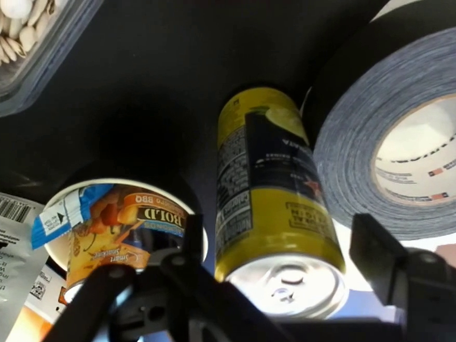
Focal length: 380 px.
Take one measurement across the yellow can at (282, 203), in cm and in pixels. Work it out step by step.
Real span ~ 5.1 cm
Endpoints: (217, 203), (325, 203)
Span in pixels = 325 - 217 = 108 px
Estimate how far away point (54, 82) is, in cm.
25.6
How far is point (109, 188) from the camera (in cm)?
24.2
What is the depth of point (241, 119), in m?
0.223
